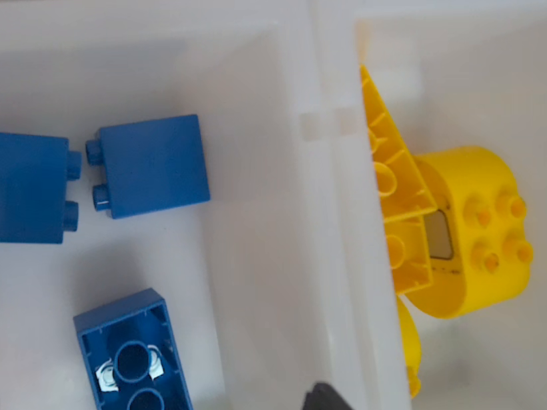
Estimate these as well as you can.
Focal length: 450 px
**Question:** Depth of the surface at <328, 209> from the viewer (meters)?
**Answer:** 0.121 m

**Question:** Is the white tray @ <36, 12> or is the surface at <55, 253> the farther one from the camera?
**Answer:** The surface at <55, 253>

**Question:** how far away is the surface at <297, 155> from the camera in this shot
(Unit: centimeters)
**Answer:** 11.8 cm

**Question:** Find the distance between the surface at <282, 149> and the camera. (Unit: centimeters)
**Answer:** 12.1 cm

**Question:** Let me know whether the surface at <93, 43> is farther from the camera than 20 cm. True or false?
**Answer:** False

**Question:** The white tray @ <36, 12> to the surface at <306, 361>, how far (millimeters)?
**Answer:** 106 mm

